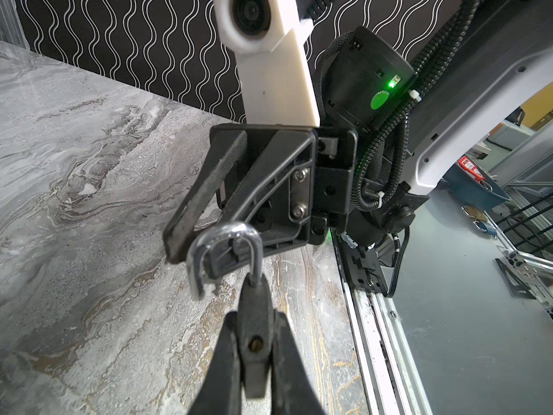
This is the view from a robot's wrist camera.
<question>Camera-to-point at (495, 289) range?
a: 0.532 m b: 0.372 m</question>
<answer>a</answer>
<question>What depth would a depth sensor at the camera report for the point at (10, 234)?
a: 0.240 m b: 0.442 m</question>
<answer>a</answer>
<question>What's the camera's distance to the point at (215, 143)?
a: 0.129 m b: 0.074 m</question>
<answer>a</answer>
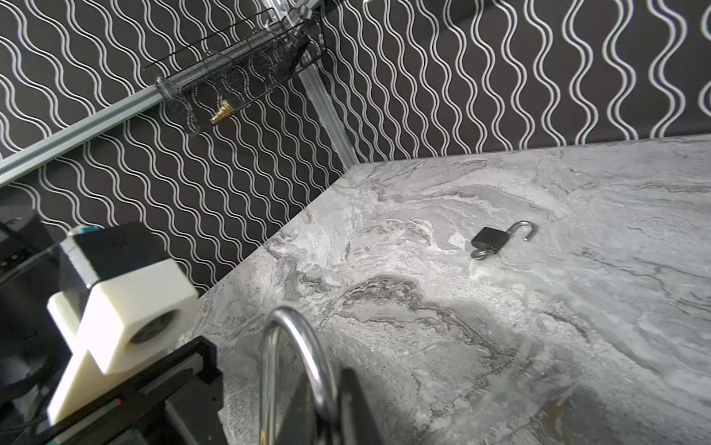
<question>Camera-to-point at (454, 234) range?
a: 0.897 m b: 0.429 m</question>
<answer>b</answer>
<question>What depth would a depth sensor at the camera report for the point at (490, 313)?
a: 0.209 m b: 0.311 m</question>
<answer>b</answer>
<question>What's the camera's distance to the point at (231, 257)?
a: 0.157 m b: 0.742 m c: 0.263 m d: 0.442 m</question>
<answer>b</answer>
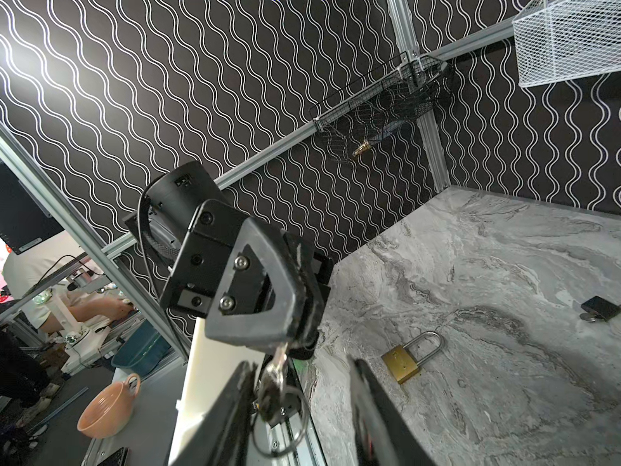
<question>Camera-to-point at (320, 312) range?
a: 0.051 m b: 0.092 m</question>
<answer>b</answer>
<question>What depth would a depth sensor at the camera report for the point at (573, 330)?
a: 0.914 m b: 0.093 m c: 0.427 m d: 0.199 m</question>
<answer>c</answer>
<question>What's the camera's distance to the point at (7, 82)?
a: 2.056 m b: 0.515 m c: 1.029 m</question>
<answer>b</answer>
